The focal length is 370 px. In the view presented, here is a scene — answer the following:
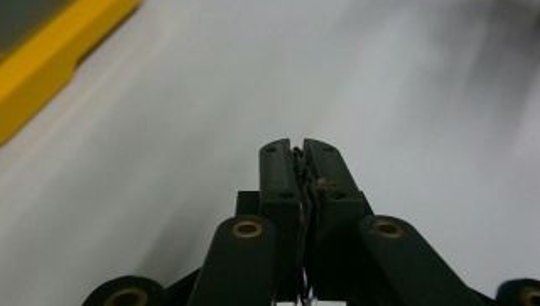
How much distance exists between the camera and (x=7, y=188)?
0.162 meters

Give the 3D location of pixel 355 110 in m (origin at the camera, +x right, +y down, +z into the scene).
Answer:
(0.049, -0.024, 0.213)

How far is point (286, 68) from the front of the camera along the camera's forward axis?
0.219m

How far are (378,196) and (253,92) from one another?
0.089 m

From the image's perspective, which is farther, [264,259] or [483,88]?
[483,88]

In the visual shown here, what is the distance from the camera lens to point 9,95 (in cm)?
16.0

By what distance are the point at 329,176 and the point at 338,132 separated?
0.391 feet

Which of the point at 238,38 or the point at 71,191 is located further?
the point at 238,38

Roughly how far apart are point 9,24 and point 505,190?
0.863ft

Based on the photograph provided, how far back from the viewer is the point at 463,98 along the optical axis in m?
0.231

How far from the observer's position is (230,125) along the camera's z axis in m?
0.196

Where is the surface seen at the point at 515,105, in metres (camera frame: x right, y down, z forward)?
(0.156, -0.030, 0.236)

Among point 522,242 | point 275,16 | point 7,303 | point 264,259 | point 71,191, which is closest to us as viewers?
point 264,259

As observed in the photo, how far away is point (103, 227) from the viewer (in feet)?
0.529

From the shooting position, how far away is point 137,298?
2.32 inches

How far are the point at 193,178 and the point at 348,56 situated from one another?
0.125 metres

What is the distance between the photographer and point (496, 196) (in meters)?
0.203

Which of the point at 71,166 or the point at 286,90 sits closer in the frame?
the point at 71,166

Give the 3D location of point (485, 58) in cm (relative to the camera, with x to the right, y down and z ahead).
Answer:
(14.6, -6.4, 25.1)

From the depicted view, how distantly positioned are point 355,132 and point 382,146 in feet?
0.055

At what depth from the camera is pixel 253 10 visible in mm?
237

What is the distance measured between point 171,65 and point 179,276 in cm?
11.7

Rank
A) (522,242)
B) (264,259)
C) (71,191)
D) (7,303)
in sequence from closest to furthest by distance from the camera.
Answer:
(264,259)
(7,303)
(71,191)
(522,242)
